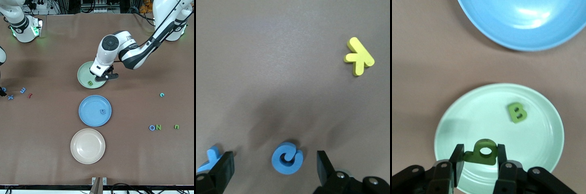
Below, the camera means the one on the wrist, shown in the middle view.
The gripper tips — how far from the yellow letter near (359,60), in centimetres? Just the number.
12.7
In image terms, is the blue letter near (287,157) left of the end effector?
no
